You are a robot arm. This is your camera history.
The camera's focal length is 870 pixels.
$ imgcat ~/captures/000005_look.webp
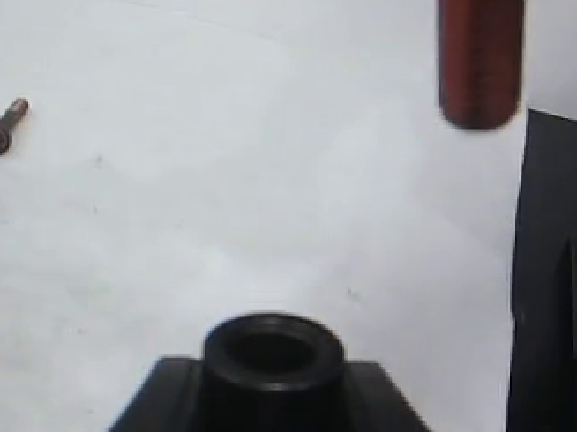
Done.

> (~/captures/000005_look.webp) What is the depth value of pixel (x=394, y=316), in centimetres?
I'd estimate 42.9 centimetres.
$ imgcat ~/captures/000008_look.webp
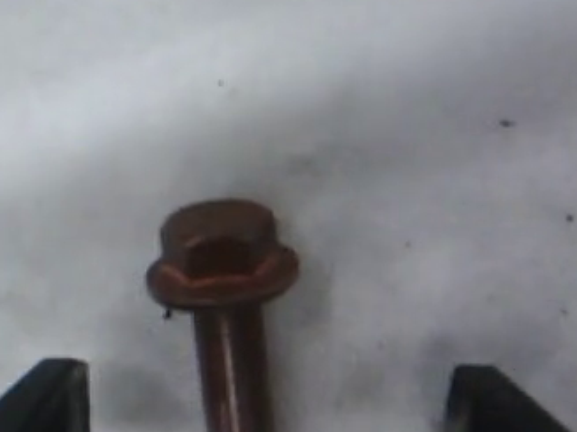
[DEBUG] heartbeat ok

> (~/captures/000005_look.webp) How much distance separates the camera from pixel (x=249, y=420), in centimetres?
10.2 centimetres, roughly.
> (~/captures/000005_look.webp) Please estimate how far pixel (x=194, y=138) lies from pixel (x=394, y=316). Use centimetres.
approx 20.1 centimetres
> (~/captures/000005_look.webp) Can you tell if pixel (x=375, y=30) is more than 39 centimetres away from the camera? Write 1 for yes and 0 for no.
1
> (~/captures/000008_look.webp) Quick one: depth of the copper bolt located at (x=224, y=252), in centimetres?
The copper bolt located at (x=224, y=252) sits about 11.9 centimetres away.
